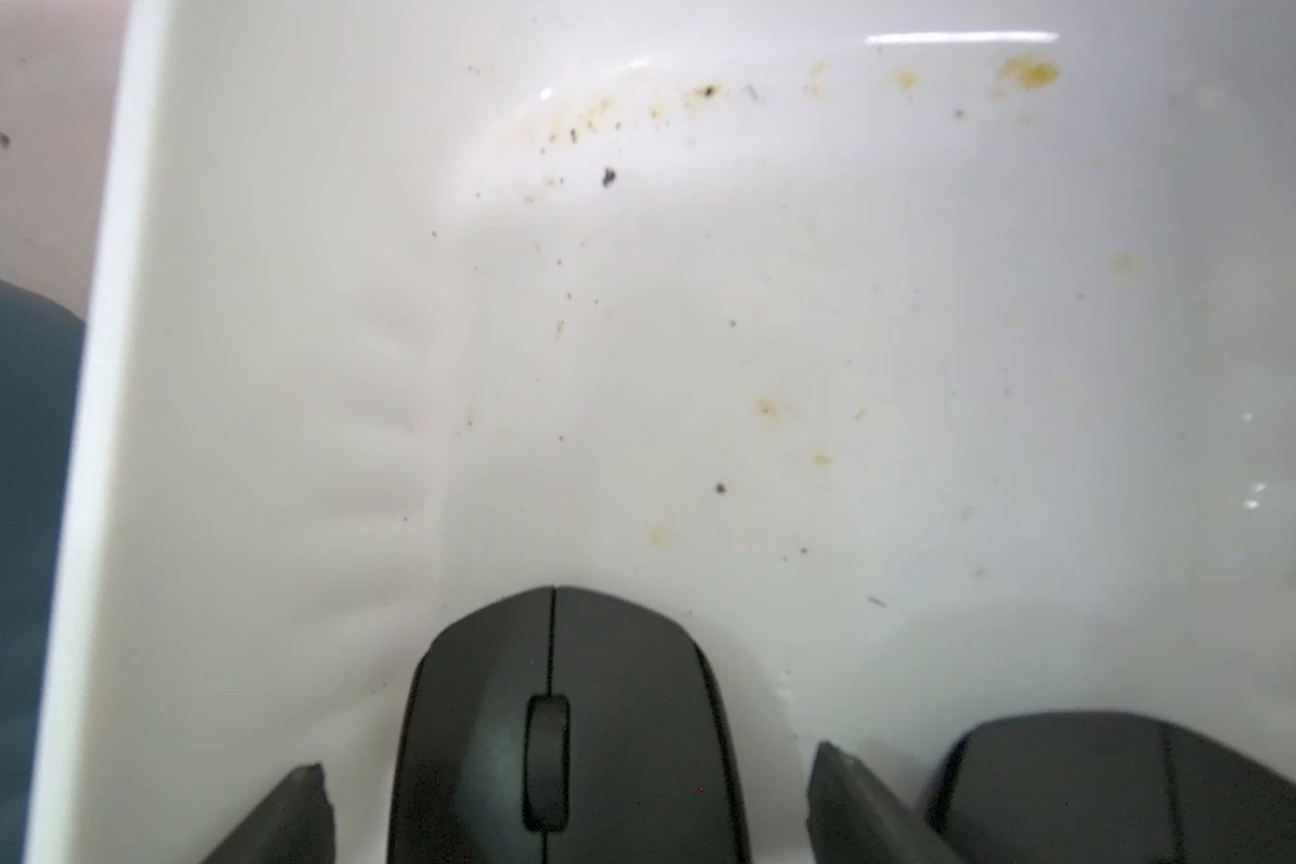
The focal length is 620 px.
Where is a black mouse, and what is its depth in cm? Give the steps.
Location: (558, 860)
Opposite edges: (391, 797), (738, 797)
Span in pixels = 738 - 391 = 347 px
Physical span: about 5.4 cm
Distance from the camera = focal length * physical span / span in pixels = 620 * 5.4 / 347 = 9.6 cm
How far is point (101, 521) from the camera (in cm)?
7.0
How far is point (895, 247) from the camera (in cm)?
10.9
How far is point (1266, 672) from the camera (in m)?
0.09
